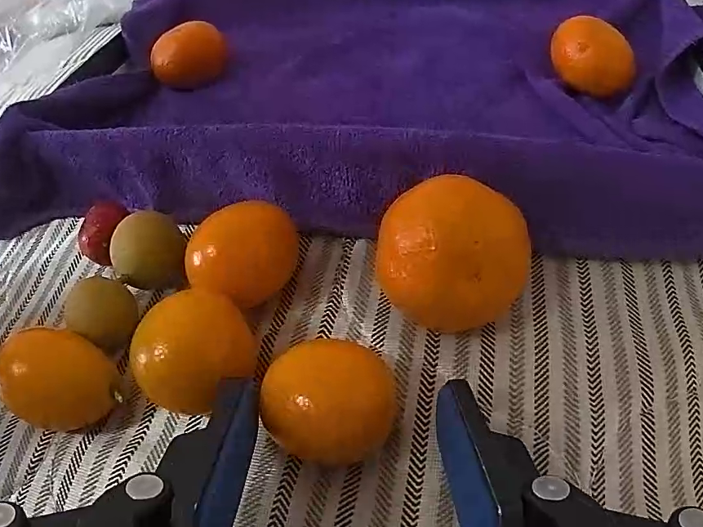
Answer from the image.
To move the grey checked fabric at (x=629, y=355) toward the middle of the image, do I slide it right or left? Left.
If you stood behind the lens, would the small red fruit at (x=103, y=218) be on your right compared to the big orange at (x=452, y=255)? No.
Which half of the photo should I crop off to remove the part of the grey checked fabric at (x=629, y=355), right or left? Right.
